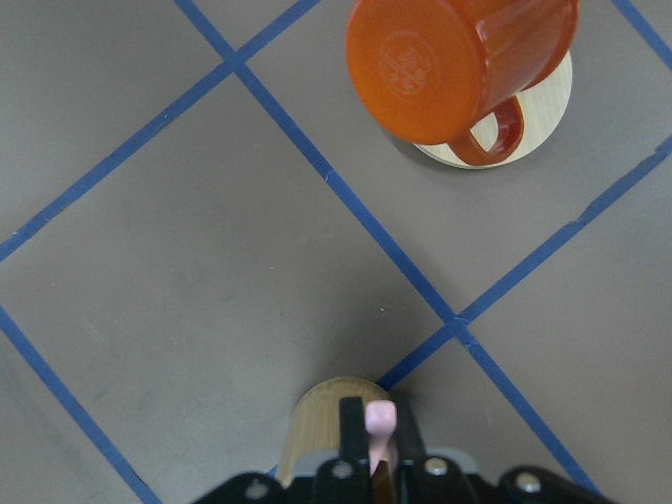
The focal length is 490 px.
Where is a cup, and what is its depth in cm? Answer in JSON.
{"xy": [435, 65], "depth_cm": 17.8}
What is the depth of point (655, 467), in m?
0.337
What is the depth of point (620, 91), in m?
0.339
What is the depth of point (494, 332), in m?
0.336
